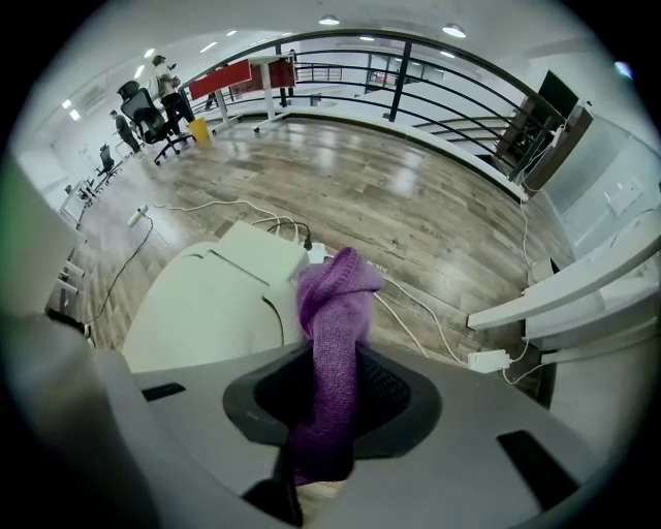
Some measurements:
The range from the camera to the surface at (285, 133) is 117 cm.
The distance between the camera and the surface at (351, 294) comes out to 10 cm.
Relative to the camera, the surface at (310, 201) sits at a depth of 73 cm.
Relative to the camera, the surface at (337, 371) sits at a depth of 8 cm.
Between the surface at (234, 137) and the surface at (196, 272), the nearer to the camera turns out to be the surface at (196, 272).
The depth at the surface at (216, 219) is 69 cm.
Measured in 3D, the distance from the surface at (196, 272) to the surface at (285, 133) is 165 cm.
